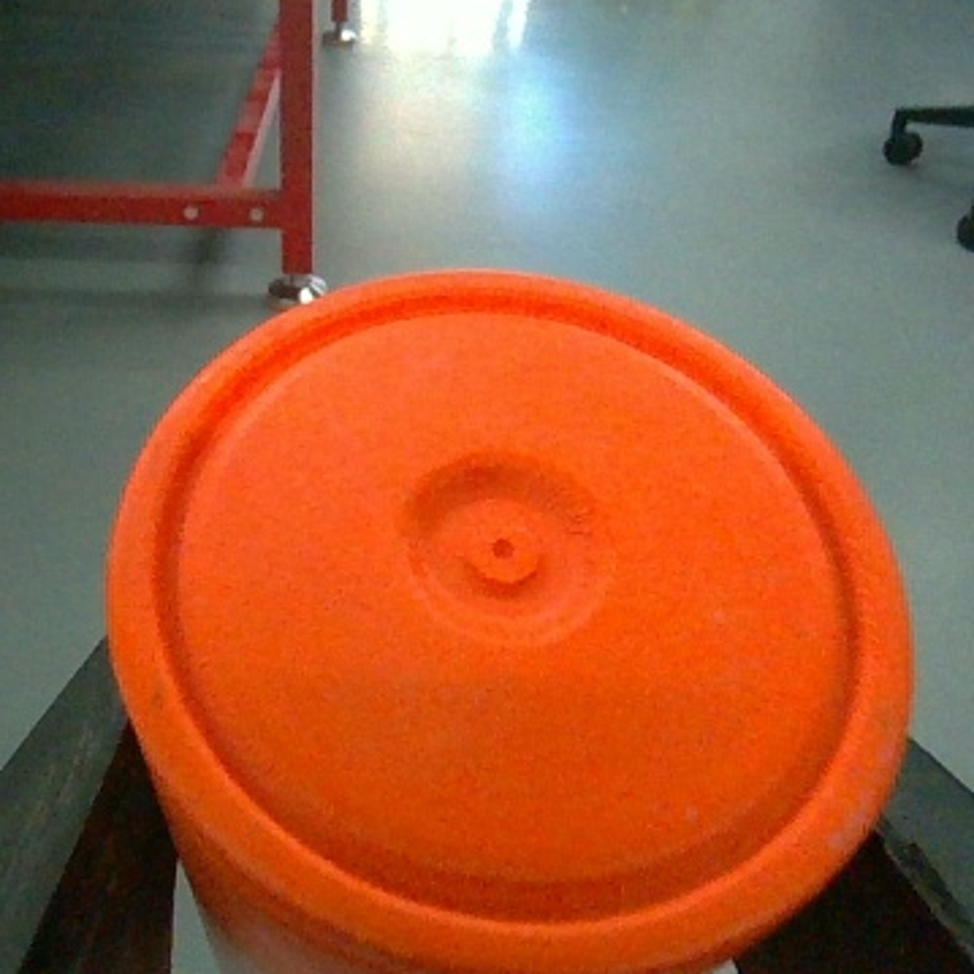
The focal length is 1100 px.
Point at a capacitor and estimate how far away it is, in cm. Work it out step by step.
Position in the image: (511, 619)
Edge pixels: (107, 641), (910, 641)
Apparent span = 910 − 107 = 803 px
Real span ≈ 4.7 cm
Depth = focal length × real span ÷ apparent span = 1100 × 4.7 ÷ 803 = 6.4 cm
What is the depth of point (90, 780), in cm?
7.1
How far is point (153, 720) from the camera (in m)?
0.062
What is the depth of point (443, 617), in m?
0.063
